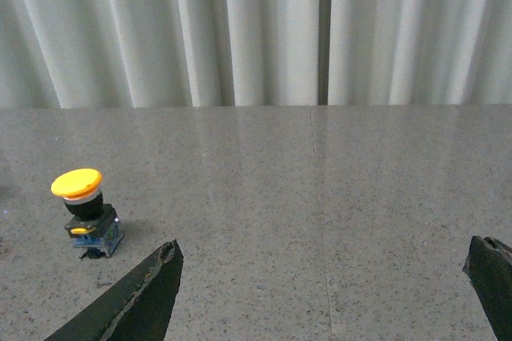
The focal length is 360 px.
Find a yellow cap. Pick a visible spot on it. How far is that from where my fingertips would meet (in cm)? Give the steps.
Where the fingertips would meet: pixel (313, 250), depth ≈ 10.0 cm
Yellow cap: pixel (76, 184), depth ≈ 29.1 cm
Forward = object depth - fingertip depth = 29.1 - 10.0 = 19.1 cm
Right of the fingertips ≈ -18.1 cm
Down from the fingertips ≈ -1.1 cm
Distance = sqrt(forward^2 + right^2 + down^2) = sqrt(19.1^2 + (-18.1)^2 + (-1.1)^2) = 26.3 cm
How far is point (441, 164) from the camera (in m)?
0.47
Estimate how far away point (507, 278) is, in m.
0.08
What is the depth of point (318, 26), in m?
0.62
